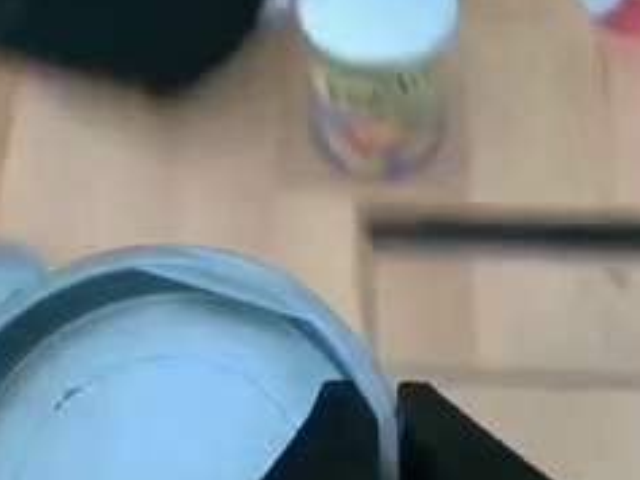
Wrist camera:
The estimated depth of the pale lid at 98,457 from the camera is 0.120 m.
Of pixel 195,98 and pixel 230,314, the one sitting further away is pixel 195,98.
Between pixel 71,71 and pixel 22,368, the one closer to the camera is pixel 22,368.
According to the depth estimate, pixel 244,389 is 0.119 m from the camera.
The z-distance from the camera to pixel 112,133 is 0.447 m.
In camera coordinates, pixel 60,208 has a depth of 0.431 m.
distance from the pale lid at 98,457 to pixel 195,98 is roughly 0.349 m
